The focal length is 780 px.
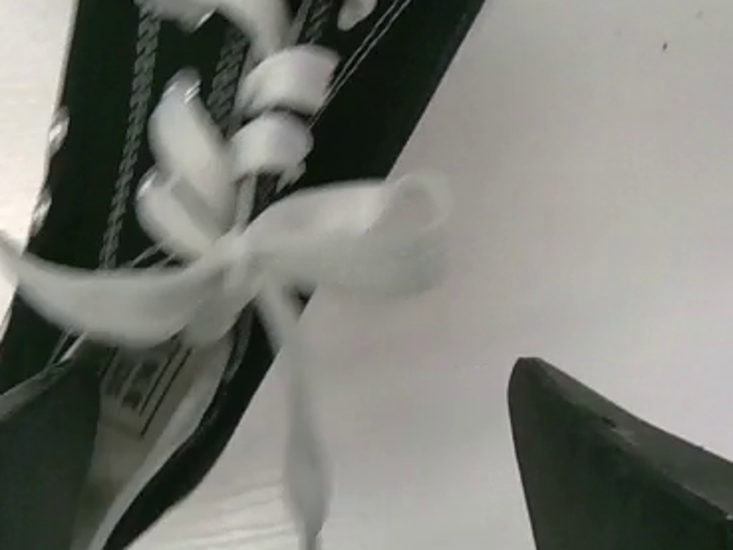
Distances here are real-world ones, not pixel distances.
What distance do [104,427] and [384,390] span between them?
20.3 cm

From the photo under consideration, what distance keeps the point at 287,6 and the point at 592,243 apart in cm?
25.8

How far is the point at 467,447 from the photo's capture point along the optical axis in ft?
1.123

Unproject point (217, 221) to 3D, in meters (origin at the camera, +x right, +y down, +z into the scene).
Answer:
(-0.024, -0.009, 0.124)

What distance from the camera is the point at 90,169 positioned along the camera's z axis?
13.4 cm

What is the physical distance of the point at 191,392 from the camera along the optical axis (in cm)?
14.3

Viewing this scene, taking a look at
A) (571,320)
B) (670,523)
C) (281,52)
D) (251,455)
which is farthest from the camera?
(571,320)

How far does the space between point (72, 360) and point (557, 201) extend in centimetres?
26.1

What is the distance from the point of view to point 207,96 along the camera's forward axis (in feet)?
0.418

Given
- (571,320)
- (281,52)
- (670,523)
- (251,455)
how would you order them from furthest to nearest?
(571,320) → (251,455) → (281,52) → (670,523)

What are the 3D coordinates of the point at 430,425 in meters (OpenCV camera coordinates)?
(0.027, 0.065, 0.340)

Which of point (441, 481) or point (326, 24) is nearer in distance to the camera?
point (326, 24)

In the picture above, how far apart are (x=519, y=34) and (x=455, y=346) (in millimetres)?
142

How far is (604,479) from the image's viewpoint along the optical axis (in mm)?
106

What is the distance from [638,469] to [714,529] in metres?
0.017

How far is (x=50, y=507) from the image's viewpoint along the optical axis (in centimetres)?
11.9

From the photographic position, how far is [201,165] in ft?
0.409

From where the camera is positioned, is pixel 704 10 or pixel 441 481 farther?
pixel 704 10

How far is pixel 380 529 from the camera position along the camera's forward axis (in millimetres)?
335

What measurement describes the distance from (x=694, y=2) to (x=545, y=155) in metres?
0.104

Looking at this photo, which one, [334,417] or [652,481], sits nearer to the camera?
[652,481]

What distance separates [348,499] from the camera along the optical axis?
33.3 cm

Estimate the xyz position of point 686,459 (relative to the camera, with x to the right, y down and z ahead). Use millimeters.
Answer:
(39, 23, 98)
